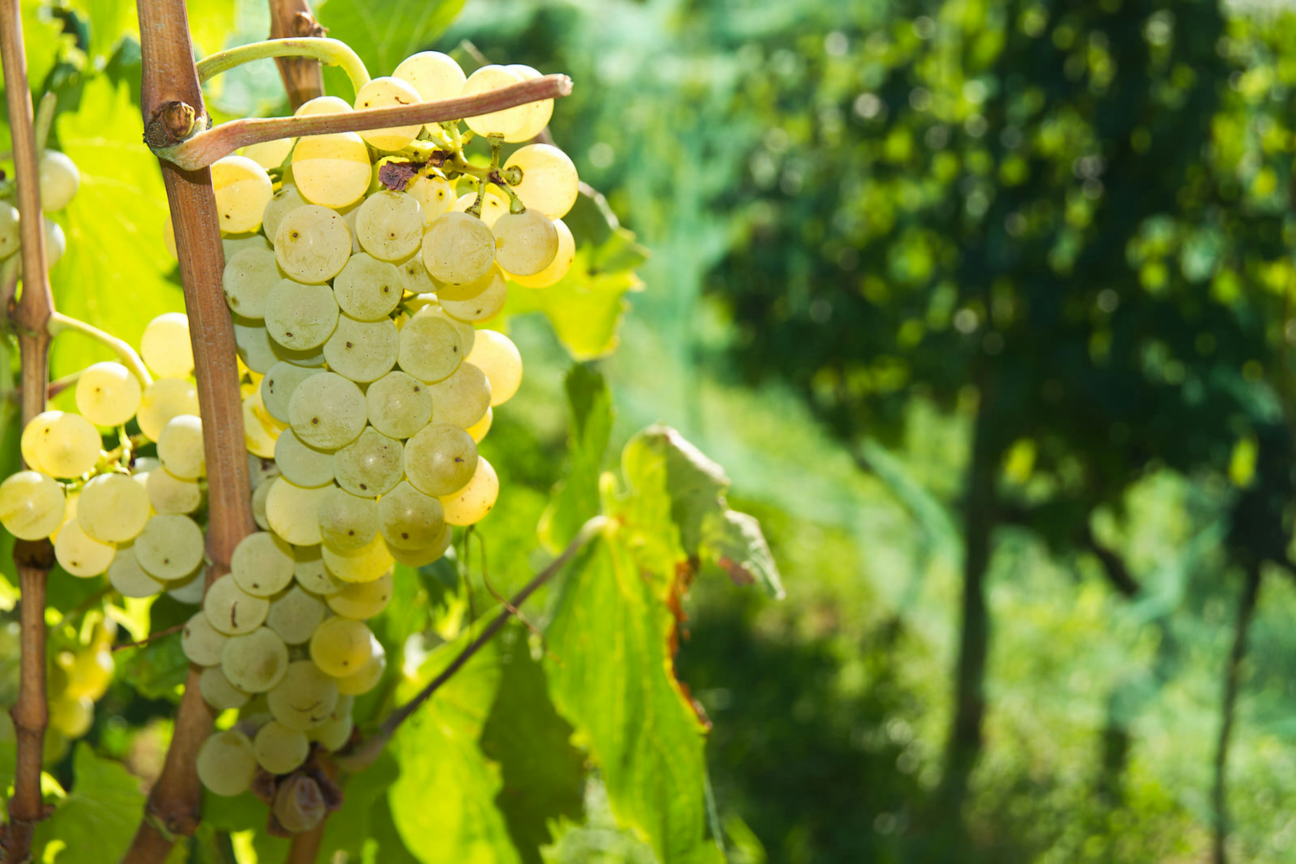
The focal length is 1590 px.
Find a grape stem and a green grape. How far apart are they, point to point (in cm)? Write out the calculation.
Grape stem: at (355, 122), depth ≈ 29.1 cm
Green grape: at (327, 411), depth ≈ 33.3 cm
Gap in the image plane ≈ 5.4 cm
Depth gap = 33.3 - 29.1 = 4.2 cm
Straight-line distance = √(gap in the image plane² + depth gap²) = √(5.4² + 4.2²) = 6.8 cm
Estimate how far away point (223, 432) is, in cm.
33.2
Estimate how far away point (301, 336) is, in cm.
33.1
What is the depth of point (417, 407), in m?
0.34
